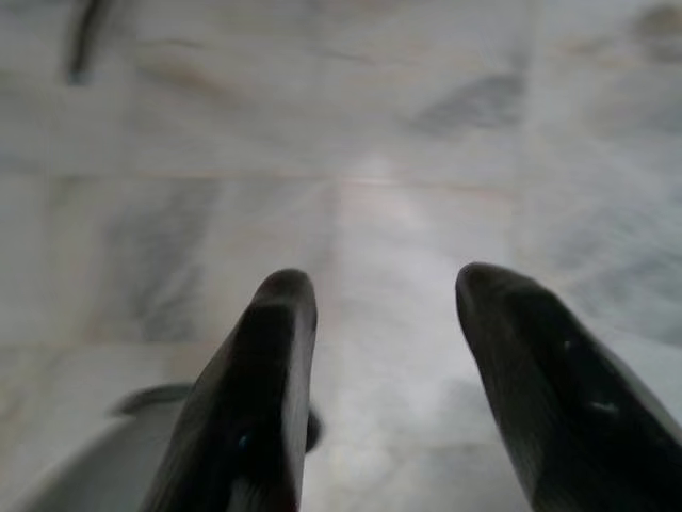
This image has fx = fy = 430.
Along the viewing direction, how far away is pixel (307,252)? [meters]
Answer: 0.708
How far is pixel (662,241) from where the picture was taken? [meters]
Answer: 0.800
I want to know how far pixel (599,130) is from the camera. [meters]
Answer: 0.815
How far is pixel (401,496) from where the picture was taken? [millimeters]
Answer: 672
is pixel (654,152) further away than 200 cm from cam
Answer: No
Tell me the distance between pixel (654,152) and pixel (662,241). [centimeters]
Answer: 17.3
